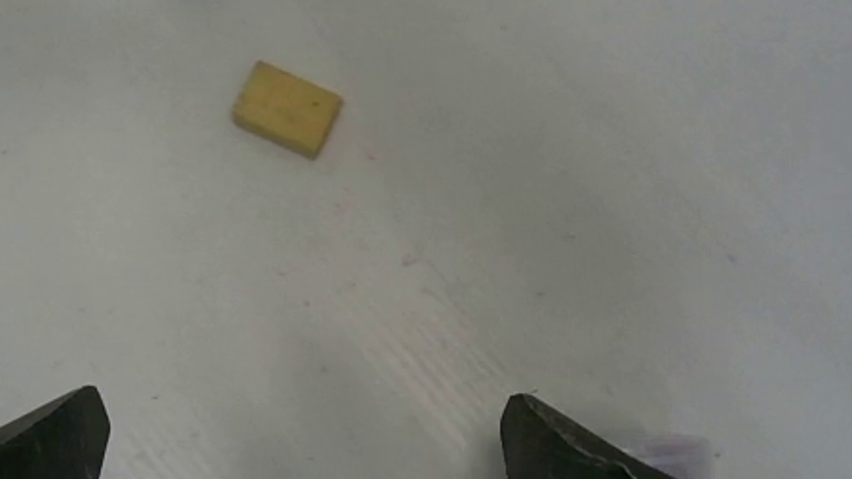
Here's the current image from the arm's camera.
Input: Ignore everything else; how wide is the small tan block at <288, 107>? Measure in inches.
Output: 0.9 inches
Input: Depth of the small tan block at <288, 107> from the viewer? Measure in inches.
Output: 10.0 inches
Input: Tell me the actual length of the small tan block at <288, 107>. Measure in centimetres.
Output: 3.4 centimetres
